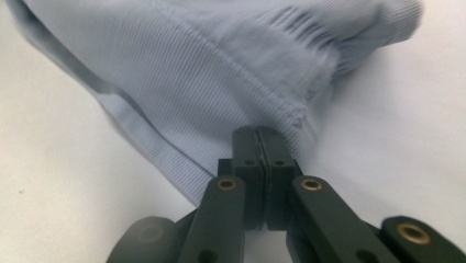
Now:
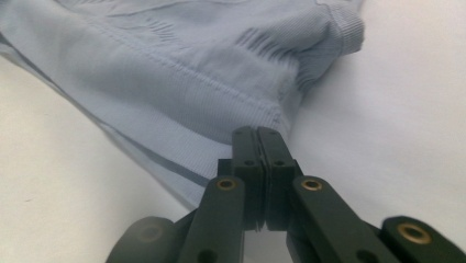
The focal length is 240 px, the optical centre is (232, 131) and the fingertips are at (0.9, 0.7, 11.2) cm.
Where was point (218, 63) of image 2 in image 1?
[245, 42]
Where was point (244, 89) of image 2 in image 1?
[268, 81]
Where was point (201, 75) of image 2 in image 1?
[223, 52]
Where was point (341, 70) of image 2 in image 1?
[376, 63]
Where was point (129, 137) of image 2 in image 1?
[135, 122]
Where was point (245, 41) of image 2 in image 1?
[283, 20]
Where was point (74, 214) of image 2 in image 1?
[74, 210]
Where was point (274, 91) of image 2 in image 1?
[302, 89]
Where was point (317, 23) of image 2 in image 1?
[367, 3]
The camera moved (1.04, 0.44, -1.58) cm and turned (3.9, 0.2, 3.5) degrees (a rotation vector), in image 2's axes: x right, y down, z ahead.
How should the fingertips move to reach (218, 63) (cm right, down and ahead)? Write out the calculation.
Same point in image 1: (245, 42)
Lens distortion: small
Without the rotation = (245, 42) rotated by (-3.9, -0.2, -3.5) degrees = (239, 60)
Disparity in x = 239 - 218 = 21 px
Pixels from centre = 239 - 232 = 7 px
Depth = (focal length * move right - pixels from centre * move ahead) / disparity = (240 * 1.04 - 7 * (-1.58)) / 21 = (249.6 - (-11.06)) / 21 = 260.66 / 21 = 12.4 cm
Right of the camera = (x - centre x) * depth / focal length = (218 - 232) * 12.4 / 240 = -0.7 cm
Down from the camera = (y - centre y) * depth / focal length = (63 - 131) * 12.4 / 240 = -3.5 cm
From the fingertips = (right, down, depth) - fingertips = (-0.7, -3.5, 12.4) - (0.9, 0.7, 11.2) = (-1.6, -4.2, 1.2) cm
Would the fingertips close on that exact spot? no
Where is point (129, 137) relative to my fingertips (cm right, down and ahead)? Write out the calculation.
Same point in image 1: (135, 122)
Lens distortion: small
Without the rotation = (135, 122) rotated by (-3.9, -0.2, -3.5) degrees = (134, 144)
Disparity in y = 144 - 137 = 7 px, too small to triangulate
Depth by eye ~ 14.3 cm
Right of the camera = (x - centre x) * depth / focal length = (129 - 232) * 14.3 / 240 = -6.1 cm
Down from the camera = (y - centre y) * depth / focal length = (137 - 131) * 14.3 / 240 = 0.4 cm
From the fingertips = (right, down, depth) - fingertips = (-6.1, 0.4, 14.3) - (0.9, 0.7, 11.2) = (-7.0, -0.3, 3.1) cm
Would the fingertips close on that exact spot? no
